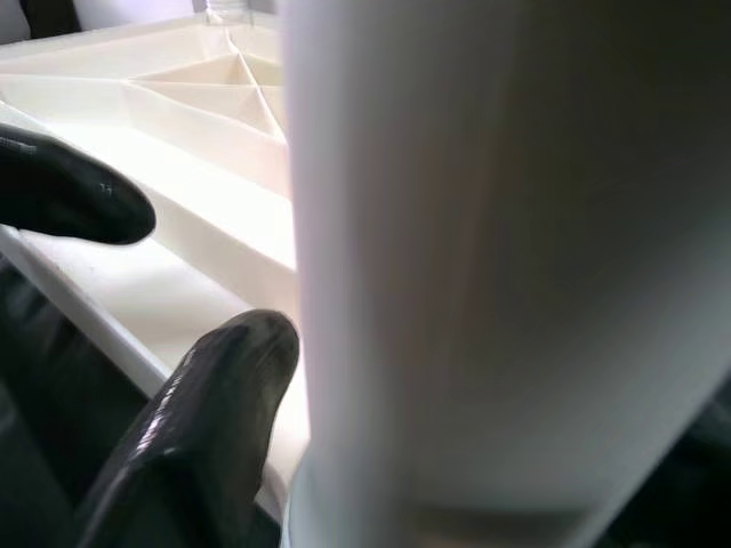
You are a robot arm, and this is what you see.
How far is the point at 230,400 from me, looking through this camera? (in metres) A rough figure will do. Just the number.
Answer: 0.07
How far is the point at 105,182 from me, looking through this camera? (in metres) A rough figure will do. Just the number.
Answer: 0.14
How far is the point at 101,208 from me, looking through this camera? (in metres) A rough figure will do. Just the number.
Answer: 0.14
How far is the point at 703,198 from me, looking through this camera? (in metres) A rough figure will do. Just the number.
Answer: 0.10
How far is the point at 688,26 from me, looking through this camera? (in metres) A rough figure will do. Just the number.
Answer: 0.08
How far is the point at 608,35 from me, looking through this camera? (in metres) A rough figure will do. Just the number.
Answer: 0.08
